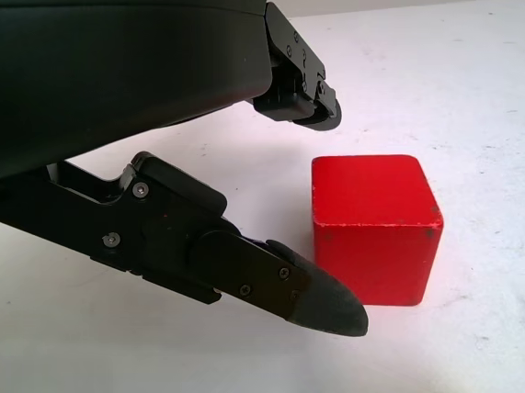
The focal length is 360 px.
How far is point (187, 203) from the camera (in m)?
0.088
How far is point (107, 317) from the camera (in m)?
0.180
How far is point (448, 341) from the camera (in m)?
0.152
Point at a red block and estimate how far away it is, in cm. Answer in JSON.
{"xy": [376, 214], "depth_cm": 14.3}
